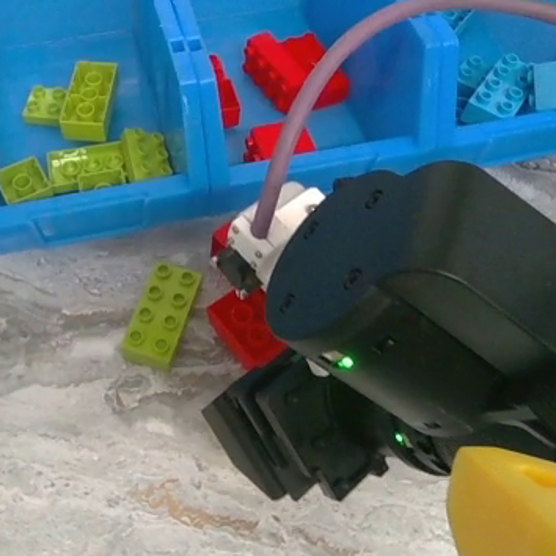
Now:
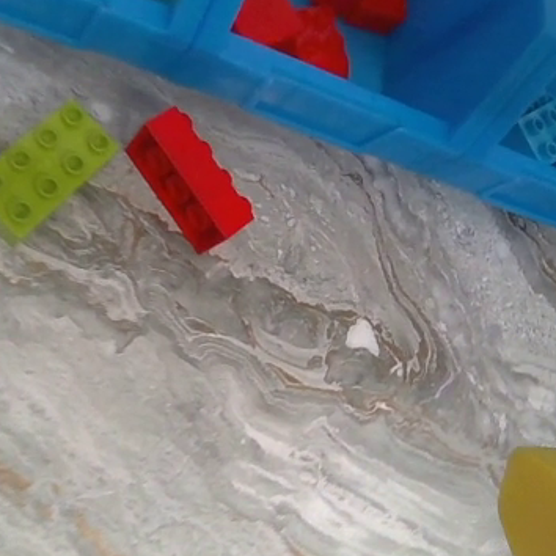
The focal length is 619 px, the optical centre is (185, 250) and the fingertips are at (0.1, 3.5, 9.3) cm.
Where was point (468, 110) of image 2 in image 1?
[417, 119]
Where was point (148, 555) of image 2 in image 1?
[367, 539]
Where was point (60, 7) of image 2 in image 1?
[122, 212]
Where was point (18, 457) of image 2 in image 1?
[240, 508]
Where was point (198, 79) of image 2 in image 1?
[227, 205]
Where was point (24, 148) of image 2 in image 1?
[144, 306]
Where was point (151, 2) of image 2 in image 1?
[173, 177]
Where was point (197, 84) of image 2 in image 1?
[228, 208]
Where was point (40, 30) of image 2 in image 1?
[117, 232]
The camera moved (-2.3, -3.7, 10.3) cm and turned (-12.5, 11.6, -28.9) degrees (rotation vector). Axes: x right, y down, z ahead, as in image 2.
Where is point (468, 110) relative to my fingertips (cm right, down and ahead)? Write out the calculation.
Match in image 1: (417, 119)
Lens distortion: small
With the camera's turn undone = (417, 119) rotated by (12.5, -11.6, 28.9) degrees = (361, 88)
Disparity in x = 361 − 468 = -107 px
Pixels from centre = 361 − 185 = 176 px
Depth = (focal length × move right − pixels from centre × move ahead) / disparity = (619 × (-2.3) − 176 × 10.3) / (-107) = (-1423.7 − 1812.8) / (-107) = -3236.5 / (-107) = 30.2 cm
Right of the camera ≈ 14.0 cm
Down from the camera ≈ -6.9 cm
From the fingertips = (right, down, depth) − fingertips = (14.0, -6.9, 30.2) − (0.1, 3.5, 9.3) = (13.9, -10.4, 20.9) cm
Between the fingers? no
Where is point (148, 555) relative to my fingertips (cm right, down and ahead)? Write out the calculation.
Match in image 1: (367, 539)
Lens distortion: small
With the camera's turn undone = (367, 539) rotated by (12.5, -11.6, 28.9) degrees = (119, 405)
Disparity in y = 405 − 555 = -150 px
Pixels from centre = 405 − 250 = 155 px
Depth = (focal length × move down − pixels from centre × move ahead) / disparity = (619 × (-3.7) − 155 × 10.3) / (-150) = (-2290.3 − 1596.5) / (-150) = -3886.8 / (-150) = 25.9 cm
Right of the camera = (x − centre x) × depth / focal length = (148 − 185) × 25.9 / 619 = -1.5 cm
Down from the camera = (y − centre y) × depth / focal length = (555 − 250) × 25.9 / 619 = 12.8 cm
From the fingertips = (right, down, depth) − fingertips = (-1.5, 12.8, 25.9) − (0.1, 3.5, 9.3) = (-1.6, 9.3, 16.6) cm
Between the fingers? no
